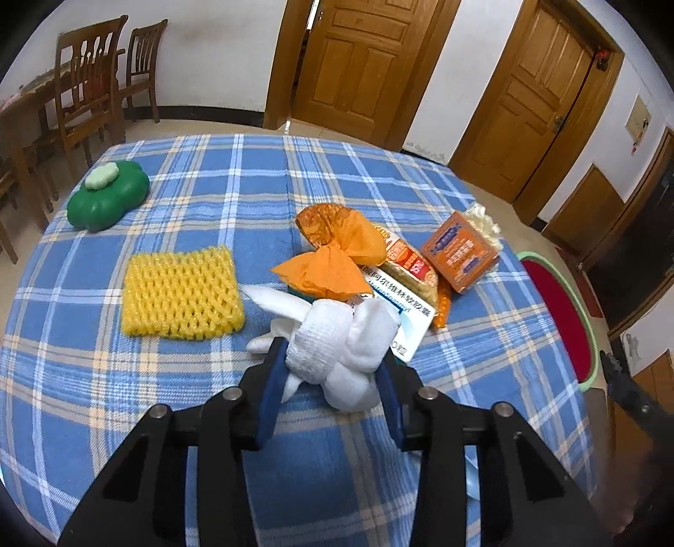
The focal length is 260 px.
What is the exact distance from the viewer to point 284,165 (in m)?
0.271

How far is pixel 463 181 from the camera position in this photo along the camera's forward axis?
1836 mm

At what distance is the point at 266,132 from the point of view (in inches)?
61.11

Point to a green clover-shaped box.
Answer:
(107,195)

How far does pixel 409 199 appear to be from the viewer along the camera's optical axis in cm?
28.7

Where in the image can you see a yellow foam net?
(181, 295)

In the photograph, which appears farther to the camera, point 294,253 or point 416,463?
point 294,253

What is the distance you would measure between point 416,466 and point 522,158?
240.1 centimetres

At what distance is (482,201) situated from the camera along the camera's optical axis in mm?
1731

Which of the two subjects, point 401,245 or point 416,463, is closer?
point 416,463

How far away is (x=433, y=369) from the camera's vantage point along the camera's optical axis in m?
0.160

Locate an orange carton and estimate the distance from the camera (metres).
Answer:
(461,252), 0.177 metres

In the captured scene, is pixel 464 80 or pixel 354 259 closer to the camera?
pixel 354 259

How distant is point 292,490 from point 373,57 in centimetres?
204.3

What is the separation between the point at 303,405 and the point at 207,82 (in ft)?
6.885

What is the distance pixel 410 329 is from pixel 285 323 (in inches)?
3.04

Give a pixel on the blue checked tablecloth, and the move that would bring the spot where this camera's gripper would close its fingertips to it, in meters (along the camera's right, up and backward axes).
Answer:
(210, 189), offset (-0.118, 0.120, -0.089)

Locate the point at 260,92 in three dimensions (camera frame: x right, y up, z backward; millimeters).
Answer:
(-506, 1275, -1392)

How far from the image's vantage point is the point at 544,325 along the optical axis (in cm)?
21.5

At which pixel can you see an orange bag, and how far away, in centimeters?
(332, 257), 15.0 centimeters

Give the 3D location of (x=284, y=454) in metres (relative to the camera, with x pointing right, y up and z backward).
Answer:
(-0.026, -0.091, -0.110)

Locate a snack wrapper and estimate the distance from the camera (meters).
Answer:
(409, 261), 0.187 meters

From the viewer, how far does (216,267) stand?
0.150 metres
